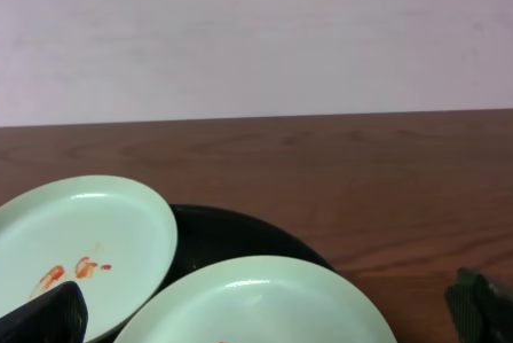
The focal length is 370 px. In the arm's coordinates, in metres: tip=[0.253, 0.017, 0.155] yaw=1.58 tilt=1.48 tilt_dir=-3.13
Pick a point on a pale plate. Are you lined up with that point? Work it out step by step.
Pale plate: at (97, 217)
Spot straight below the gripper: below the picture
Gap right in the picture ≈ -0.163 m
Gap up in the picture ≈ 0.223 m
Picture right, in the arm's axes = (cos(yaw), sin(yaw)) = (cos(1.58), sin(1.58)) = (-0.009, 1.000)
Picture up, in the arm's axes = (-sin(yaw), cos(yaw)) = (-1.000, -0.009)
Move = gap right × picture right + gap up × picture up = -0.163 × (-0.009, 1.000) + 0.223 × (-1.000, -0.009) = (-0.222, -0.165) m
Goal = tip + move = (0.253, 0.017) + (-0.222, -0.165) = (0.031, -0.148) m
Distance to move = √((-0.222)² + (-0.165)²) = 0.277 m
Lined up (within 0.02 m)? 0.277 ≥ 0.02, so no
